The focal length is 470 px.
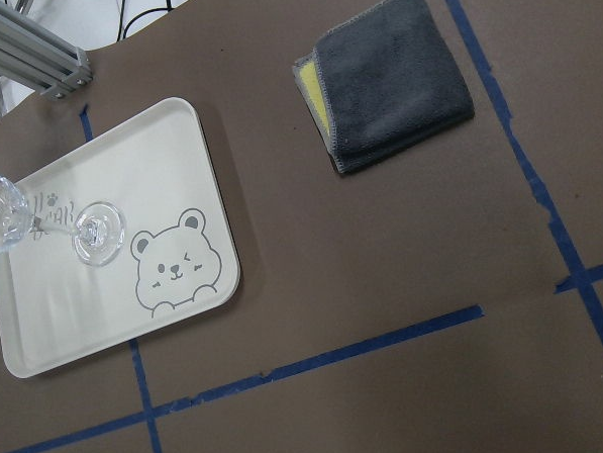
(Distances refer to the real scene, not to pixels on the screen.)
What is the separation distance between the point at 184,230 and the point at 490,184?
0.28 meters

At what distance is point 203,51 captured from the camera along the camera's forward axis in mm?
490

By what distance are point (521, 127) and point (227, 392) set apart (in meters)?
0.34

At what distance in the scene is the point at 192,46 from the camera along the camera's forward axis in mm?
497

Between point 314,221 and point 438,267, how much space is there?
11.3 cm

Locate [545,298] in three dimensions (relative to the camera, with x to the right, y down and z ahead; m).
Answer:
(0.179, 0.053, 0.344)

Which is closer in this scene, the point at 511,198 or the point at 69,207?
the point at 511,198

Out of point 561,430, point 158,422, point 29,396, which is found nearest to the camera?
point 561,430

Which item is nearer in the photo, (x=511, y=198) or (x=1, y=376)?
(x=511, y=198)

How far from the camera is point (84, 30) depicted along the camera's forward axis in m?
0.67

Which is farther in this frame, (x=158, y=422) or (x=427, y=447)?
(x=158, y=422)

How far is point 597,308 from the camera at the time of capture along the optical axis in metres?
0.33

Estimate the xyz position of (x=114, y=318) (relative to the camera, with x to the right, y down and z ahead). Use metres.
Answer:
(-0.193, 0.094, 0.479)

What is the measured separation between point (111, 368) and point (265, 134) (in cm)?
28.3

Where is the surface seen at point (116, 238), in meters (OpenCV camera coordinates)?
(-0.196, 0.012, 0.492)

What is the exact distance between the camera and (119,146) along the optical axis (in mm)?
511

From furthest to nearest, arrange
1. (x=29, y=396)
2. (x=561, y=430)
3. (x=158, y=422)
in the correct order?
1. (x=29, y=396)
2. (x=158, y=422)
3. (x=561, y=430)

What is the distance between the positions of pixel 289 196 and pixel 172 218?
0.420 ft

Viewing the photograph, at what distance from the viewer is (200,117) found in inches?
18.86

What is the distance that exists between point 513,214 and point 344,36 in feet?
0.70

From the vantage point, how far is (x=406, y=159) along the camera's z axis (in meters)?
0.40

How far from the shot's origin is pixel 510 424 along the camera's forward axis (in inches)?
13.41

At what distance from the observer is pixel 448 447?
1.157 feet
